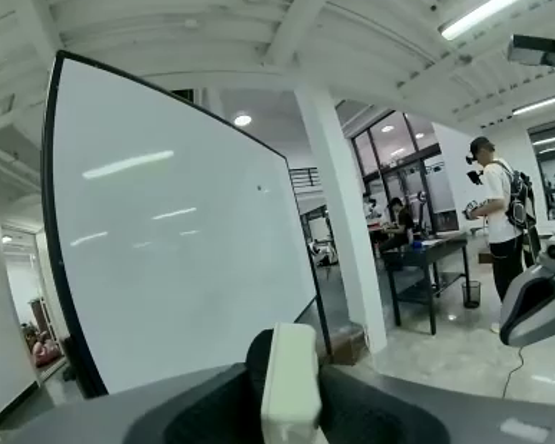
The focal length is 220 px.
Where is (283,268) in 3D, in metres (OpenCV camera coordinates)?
(0.026, 0.211, 0.964)

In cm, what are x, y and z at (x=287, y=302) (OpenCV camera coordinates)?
(4.5, 36.0, 91.4)

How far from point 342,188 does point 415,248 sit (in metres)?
0.984

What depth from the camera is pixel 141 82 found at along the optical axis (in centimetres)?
49.8

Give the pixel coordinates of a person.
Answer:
(494, 205)

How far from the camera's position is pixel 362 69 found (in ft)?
7.182

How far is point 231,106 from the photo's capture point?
4337mm

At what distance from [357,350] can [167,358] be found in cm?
175.5

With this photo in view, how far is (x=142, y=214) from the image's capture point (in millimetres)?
433

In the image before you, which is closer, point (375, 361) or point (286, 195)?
point (286, 195)

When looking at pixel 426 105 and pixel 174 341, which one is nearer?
pixel 174 341

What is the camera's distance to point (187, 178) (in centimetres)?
58.6

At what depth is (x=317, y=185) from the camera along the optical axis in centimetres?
566.6

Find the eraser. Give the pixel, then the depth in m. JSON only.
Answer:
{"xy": [290, 378], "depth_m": 0.076}

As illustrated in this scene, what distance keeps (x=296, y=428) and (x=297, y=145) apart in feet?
18.931

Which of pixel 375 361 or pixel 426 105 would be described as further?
pixel 426 105

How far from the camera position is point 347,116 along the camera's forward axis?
6.306 meters

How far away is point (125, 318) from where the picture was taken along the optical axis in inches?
12.93

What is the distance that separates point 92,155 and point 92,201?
0.098 meters
